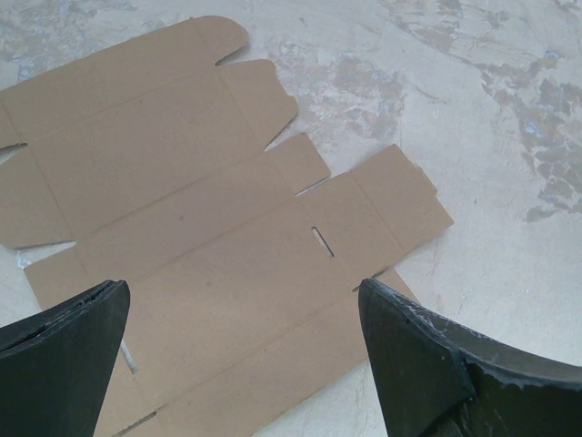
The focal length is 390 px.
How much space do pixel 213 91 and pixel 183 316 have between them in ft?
0.644

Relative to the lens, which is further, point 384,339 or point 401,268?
point 401,268

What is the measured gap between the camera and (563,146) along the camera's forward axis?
1.353ft

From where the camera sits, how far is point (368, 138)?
0.368m

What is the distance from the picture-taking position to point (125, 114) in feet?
1.063

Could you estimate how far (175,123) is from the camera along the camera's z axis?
1.090 ft

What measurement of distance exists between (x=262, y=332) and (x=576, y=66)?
1.442 feet

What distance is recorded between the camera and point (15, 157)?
0.294 m

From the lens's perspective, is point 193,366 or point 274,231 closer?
point 193,366

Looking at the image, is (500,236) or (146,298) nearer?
(146,298)

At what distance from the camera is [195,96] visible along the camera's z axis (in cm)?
34.2

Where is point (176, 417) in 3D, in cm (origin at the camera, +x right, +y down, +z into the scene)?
(-8.3, 14.5, 27.7)

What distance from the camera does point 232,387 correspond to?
11.38 inches

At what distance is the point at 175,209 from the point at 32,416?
24.1 centimetres

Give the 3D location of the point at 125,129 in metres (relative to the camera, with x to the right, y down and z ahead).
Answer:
(-0.140, -0.075, 0.321)

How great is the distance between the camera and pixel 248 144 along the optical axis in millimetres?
341

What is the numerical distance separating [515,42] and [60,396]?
1.675ft

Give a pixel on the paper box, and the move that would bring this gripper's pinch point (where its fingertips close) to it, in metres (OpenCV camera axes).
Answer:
(190, 201), offset (-0.064, -0.040, 0.171)
